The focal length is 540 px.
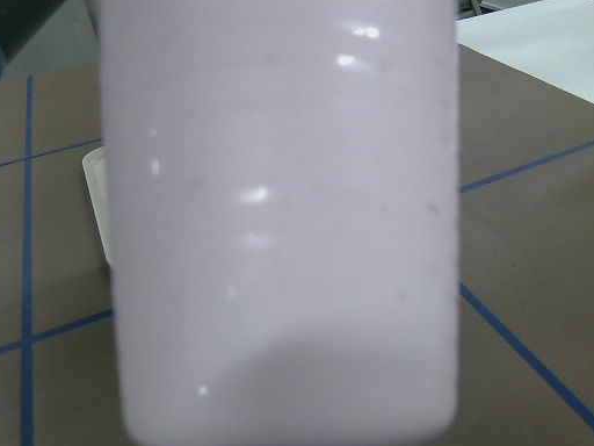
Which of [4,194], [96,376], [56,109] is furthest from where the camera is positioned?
[56,109]

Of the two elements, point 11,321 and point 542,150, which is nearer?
point 11,321

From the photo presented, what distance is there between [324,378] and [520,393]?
36.2 cm

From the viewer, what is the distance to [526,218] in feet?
1.95

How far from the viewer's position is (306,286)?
0.406 ft

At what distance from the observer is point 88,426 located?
44.5cm

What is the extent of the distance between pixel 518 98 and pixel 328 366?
2.673ft

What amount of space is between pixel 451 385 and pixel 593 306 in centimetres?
41.6

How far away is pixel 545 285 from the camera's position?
0.51 meters

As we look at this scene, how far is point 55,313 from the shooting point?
55.5 cm

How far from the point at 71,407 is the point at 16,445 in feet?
0.15

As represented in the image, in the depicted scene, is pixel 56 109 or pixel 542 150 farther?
pixel 56 109

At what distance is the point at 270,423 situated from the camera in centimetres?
12.1

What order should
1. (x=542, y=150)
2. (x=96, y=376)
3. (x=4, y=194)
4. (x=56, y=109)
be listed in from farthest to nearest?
(x=56, y=109) > (x=4, y=194) > (x=542, y=150) > (x=96, y=376)

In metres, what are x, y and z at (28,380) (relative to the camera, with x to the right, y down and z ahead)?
(-0.240, 0.140, 0.489)

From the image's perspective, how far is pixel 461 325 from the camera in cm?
48.6

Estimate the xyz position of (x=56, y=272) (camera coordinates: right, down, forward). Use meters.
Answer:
(-0.268, 0.055, 0.606)

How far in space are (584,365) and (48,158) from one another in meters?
0.76

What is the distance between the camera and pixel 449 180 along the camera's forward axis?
0.15 metres

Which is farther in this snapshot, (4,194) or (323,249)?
(4,194)

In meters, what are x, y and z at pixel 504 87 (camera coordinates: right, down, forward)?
(0.338, -0.221, 0.862)

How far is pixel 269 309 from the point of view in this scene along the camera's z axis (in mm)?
122

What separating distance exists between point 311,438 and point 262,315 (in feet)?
0.10
